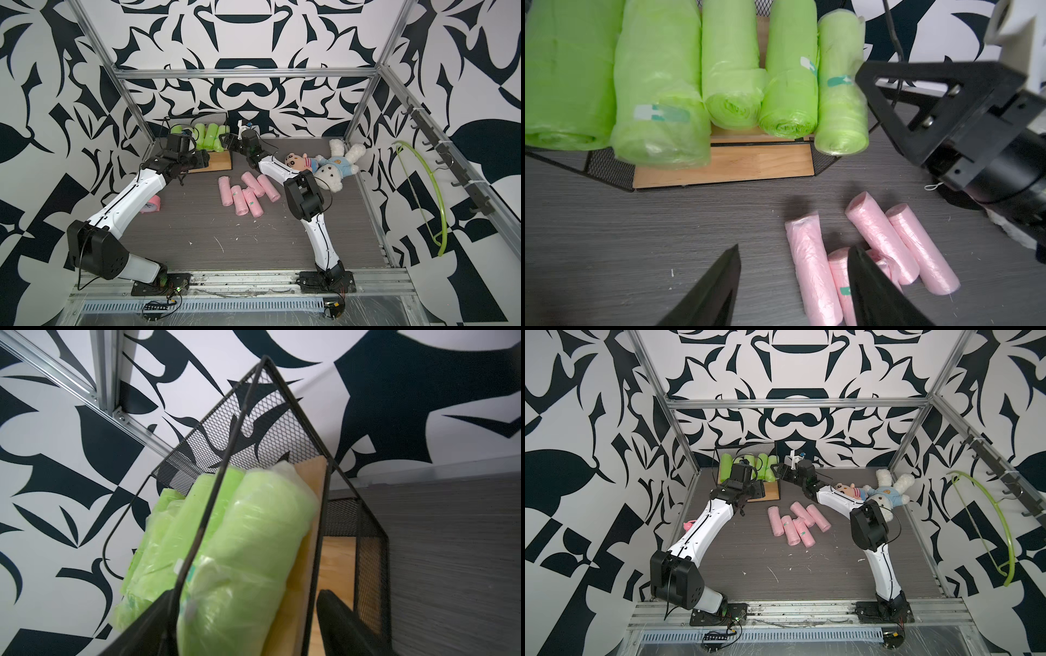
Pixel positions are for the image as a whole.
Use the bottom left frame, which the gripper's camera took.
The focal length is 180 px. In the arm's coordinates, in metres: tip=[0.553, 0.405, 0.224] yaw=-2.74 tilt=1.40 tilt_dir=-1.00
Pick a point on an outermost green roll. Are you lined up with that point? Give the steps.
Outermost green roll: at (239, 541)
Spot straight below the gripper: (251, 599)
Error right in the picture ≈ 0.011 m, ignoring height (the point only appears left of the landing spot because of the viewpoint)
Error up in the picture ≈ 0.017 m
Picture right, in the arm's axes = (cos(yaw), sin(yaw)) = (cos(-2.74), sin(-2.74)) = (-0.920, -0.391)
Picture up, in the arm's axes = (-sin(yaw), cos(yaw)) = (0.391, -0.920)
Move = error right · picture right + error up · picture up = 0.011 · (-0.920, -0.391) + 0.017 · (0.391, -0.920) = (-0.003, -0.020) m
Target = tip + move = (0.553, 0.405) + (-0.003, -0.020) = (0.550, 0.385) m
Distance to move = √((-0.003)² + (-0.020)²) = 0.02022 m
Lined up (within 0.02 m)? 0.02022 ≥ 0.02, so no
